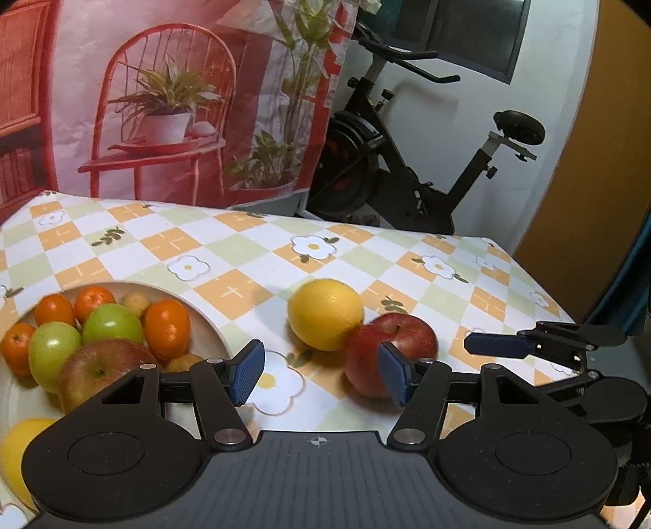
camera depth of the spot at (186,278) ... 0.27 meters
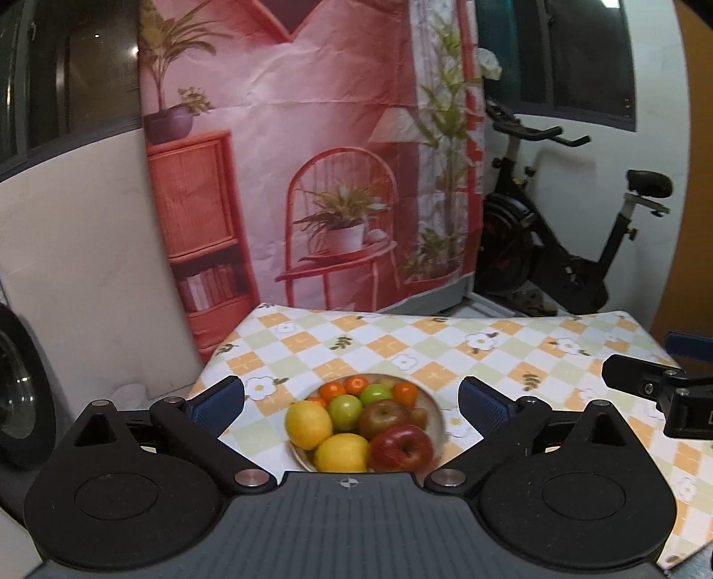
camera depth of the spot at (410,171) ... 1.08 meters
